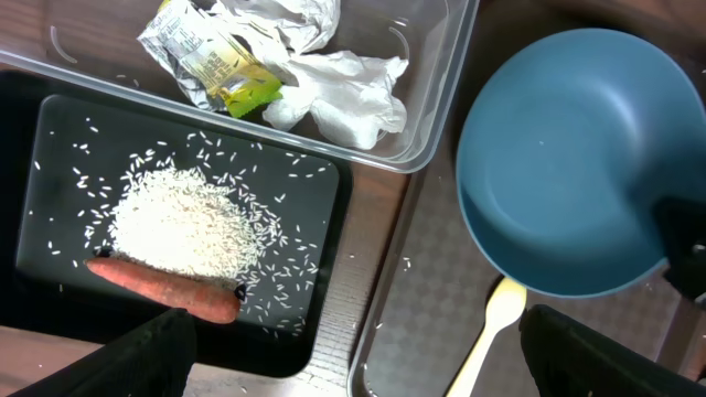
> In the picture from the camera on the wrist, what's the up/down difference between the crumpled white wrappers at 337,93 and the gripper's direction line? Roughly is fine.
0.03 meters up.
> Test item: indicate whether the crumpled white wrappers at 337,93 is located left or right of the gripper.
The crumpled white wrappers at 337,93? left.
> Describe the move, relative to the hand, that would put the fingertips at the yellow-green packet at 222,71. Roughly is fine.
0.10 meters left, 0.04 meters up and 0.22 meters forward to get there.
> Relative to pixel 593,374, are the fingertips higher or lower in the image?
In the image, the fingertips appear higher than pixel 593,374.
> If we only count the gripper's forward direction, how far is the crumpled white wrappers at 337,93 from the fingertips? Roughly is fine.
Still 0.20 meters.
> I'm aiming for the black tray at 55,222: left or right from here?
For the black tray at 55,222, it's left.
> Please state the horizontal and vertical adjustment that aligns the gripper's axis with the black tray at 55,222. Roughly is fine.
The sideways and vertical offset from the gripper's axis to the black tray at 55,222 is 0.25 meters left and 0.08 meters down.
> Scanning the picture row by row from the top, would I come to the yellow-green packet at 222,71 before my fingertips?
Yes.
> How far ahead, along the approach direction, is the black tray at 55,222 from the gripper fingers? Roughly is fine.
It's 0.19 meters.
